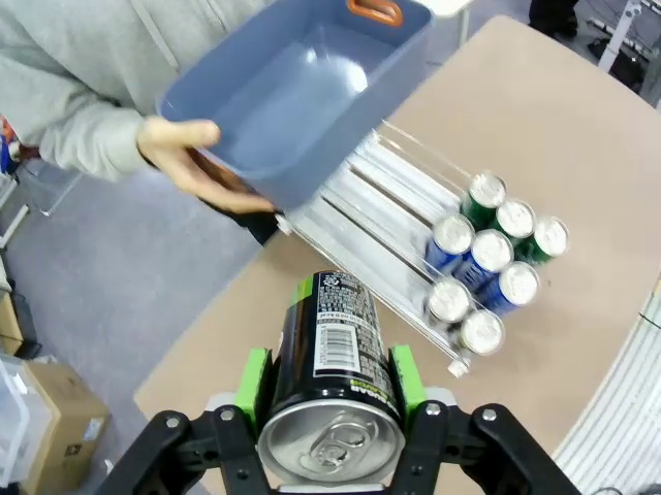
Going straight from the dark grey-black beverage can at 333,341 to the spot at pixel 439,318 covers 32.6 centimeters.
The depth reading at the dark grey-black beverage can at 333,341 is 13.1 centimeters.
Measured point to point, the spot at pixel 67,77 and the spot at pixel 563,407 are 86.7 centimeters apart.
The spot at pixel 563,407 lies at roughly 46.8 centimeters from the camera.
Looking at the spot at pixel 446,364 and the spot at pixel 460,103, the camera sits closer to the spot at pixel 446,364.
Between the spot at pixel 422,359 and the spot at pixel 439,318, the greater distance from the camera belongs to the spot at pixel 422,359.
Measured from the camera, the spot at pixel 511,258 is 41.6 centimeters away.
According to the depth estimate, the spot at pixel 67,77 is 36.6 centimeters from the camera.
